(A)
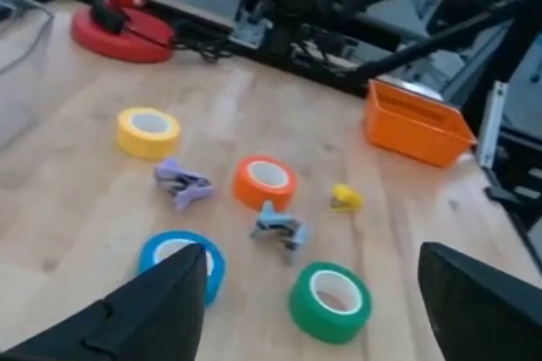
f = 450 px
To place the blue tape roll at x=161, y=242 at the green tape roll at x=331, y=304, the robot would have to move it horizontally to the right in the image.
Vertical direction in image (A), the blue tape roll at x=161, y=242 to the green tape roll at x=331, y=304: down.
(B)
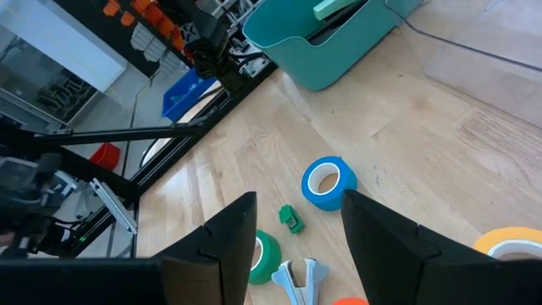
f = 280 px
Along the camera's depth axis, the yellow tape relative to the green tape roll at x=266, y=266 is closer.
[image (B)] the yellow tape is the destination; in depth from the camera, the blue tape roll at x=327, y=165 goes closer
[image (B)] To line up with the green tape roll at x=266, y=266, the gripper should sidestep left.
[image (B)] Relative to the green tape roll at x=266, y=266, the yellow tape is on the right in the image.
